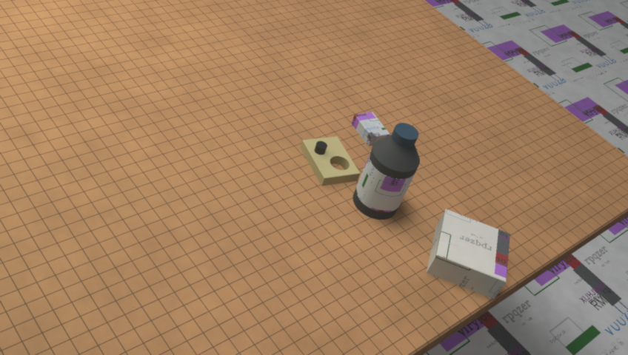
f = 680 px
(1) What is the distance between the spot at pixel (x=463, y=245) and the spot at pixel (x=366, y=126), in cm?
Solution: ~24 centimeters
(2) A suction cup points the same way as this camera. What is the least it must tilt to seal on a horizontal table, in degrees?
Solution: ~48 degrees
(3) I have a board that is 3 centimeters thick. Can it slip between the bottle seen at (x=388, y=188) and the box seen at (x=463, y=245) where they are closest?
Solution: yes
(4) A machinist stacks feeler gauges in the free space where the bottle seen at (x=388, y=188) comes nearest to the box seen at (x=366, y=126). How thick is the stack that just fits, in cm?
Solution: ~8 centimeters
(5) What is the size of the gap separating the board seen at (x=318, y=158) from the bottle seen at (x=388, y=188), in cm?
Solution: ~1 centimeter
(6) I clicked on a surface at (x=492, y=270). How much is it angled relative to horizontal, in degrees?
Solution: ~0 degrees
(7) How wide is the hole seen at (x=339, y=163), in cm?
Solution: ~3 centimeters
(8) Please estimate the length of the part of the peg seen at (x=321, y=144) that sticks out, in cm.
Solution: ~1 centimeter
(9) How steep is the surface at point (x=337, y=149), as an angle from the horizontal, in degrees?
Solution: ~0 degrees
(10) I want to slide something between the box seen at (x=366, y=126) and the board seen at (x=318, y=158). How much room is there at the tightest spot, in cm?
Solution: ~5 centimeters
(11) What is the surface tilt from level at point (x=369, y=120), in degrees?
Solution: ~0 degrees
